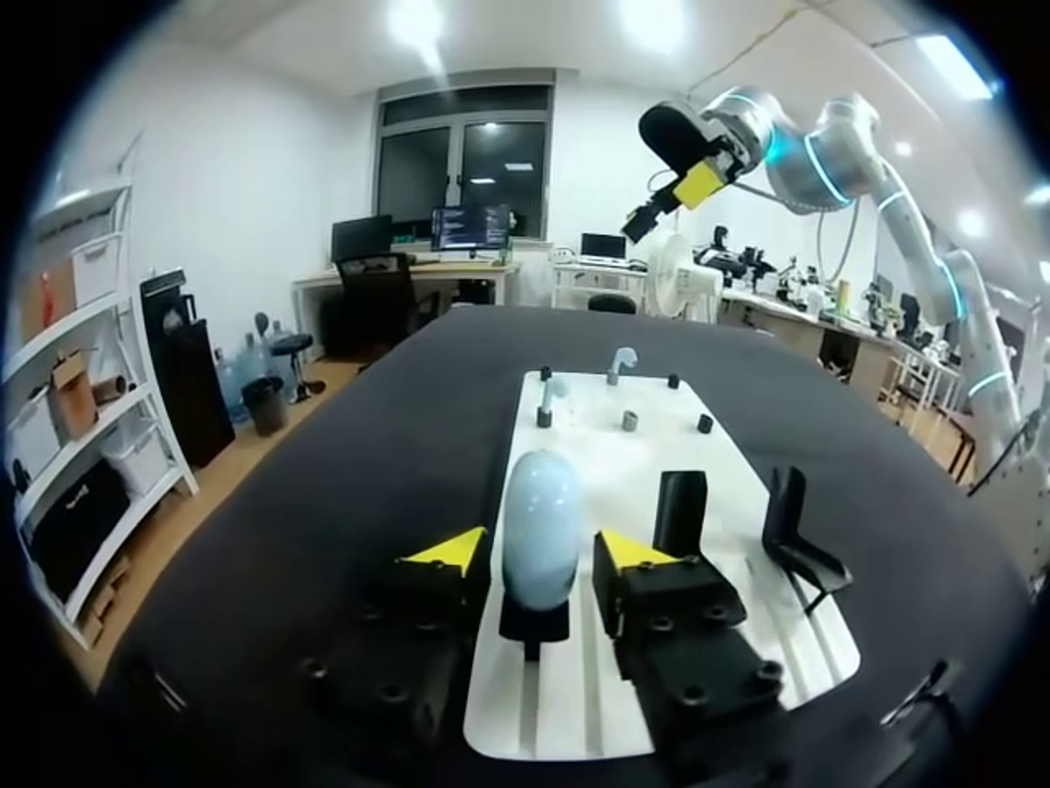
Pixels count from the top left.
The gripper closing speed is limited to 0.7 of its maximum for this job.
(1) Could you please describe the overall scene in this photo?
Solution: A gripper with yellow-marked jaws is held around a pale blue, egg-shaped object above a dark table, with a white board beneath it. A silver robot arm with glowing blue rings reaches in from the right. Behind the table is a white-walled room with desks, monitors, a window and shelves.
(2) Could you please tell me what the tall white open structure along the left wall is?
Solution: A shelving unit
(3) For this image, determine the depth of the object at pixel x=540, y=522. Give it in m.
Solution: 0.093 m.
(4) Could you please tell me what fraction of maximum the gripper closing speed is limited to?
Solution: 0.7 of maximum
(5) I'd like to know the width of the object at pixel x=540, y=522. Give it in m.
Solution: 0.024 m.
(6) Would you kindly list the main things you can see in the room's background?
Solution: I can see desks, computer monitors, a laptop, an office chair, a window, a white fan, a bin and storage shelves.
